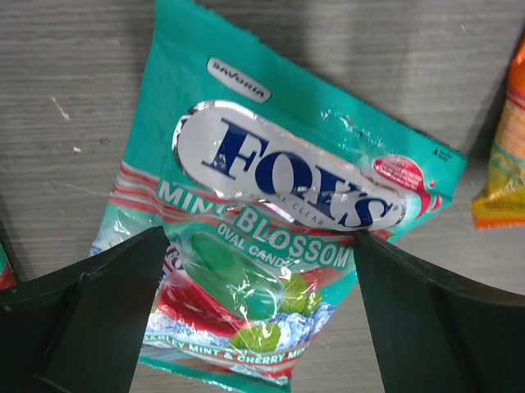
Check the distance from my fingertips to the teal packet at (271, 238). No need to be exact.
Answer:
2 cm
